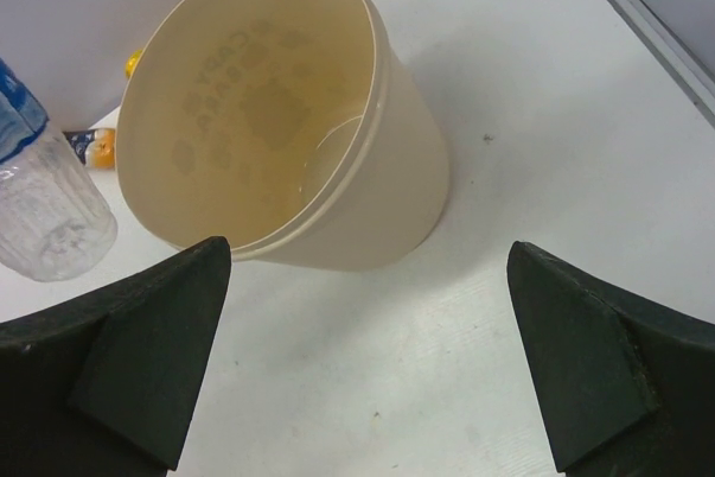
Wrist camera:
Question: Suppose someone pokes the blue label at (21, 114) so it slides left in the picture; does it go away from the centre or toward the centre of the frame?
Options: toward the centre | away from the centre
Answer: away from the centre

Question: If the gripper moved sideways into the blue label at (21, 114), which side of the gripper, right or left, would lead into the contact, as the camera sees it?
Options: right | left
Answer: left

